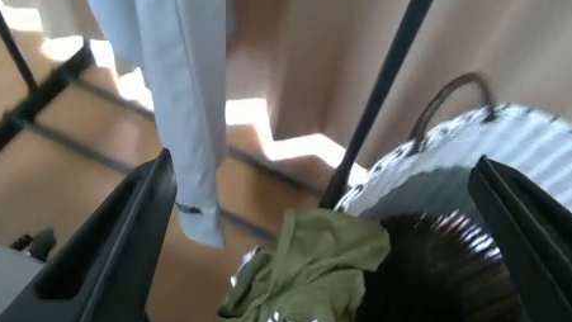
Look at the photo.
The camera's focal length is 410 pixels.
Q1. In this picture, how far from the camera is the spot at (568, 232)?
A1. I'd estimate 12.2 cm.

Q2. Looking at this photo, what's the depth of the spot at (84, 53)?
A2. That's 105.6 cm.

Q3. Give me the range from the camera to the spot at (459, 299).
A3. Somewhere near 82.9 cm.

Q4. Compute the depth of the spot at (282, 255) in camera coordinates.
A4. The camera is 39.5 cm from the spot at (282, 255).

